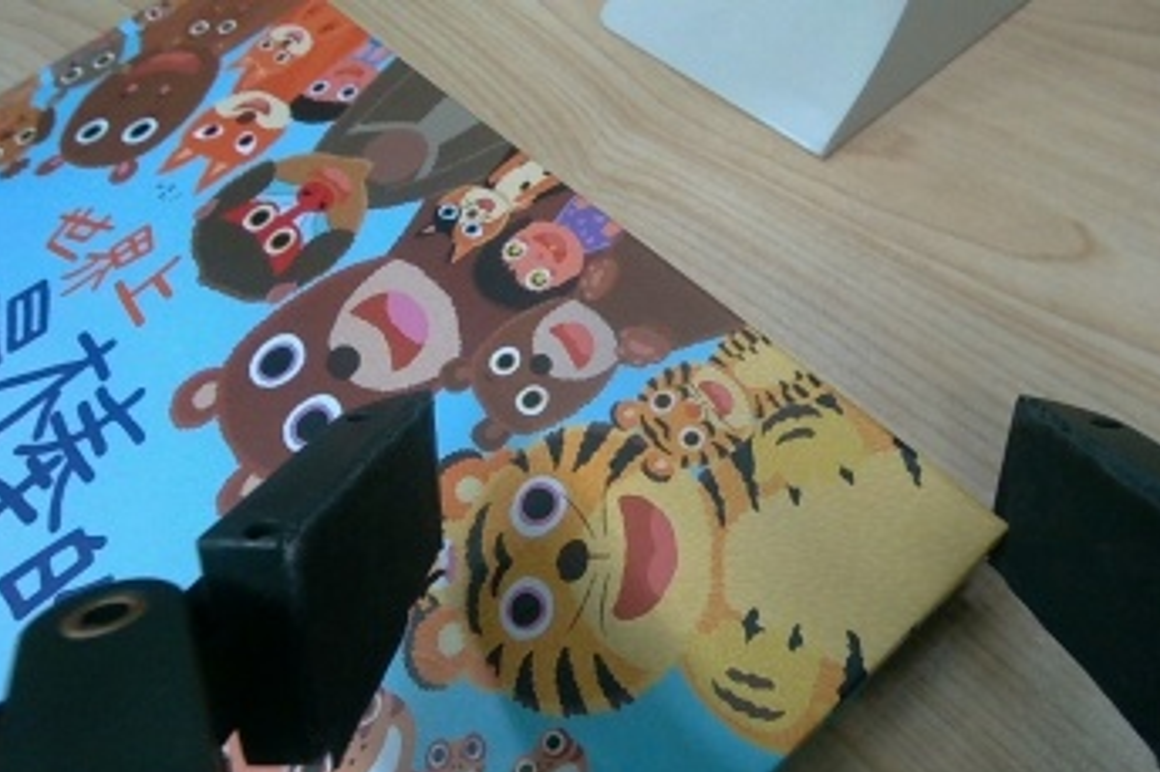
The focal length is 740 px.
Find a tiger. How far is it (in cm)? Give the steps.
Location: (561, 615)
Opposite edges: (539, 709), (598, 425)
Span in the image = √((598 − 539)² + (709 − 425)²) = 290 px
True span ≈ 4.4 cm
Distance from the camera = focal length × true span / span in the image = 740 × 4.4 / 290 = 11.2 cm
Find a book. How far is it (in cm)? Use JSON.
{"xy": [254, 244], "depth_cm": 15.4}
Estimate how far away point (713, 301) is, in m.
0.13
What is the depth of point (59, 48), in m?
0.23
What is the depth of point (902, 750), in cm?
10.0
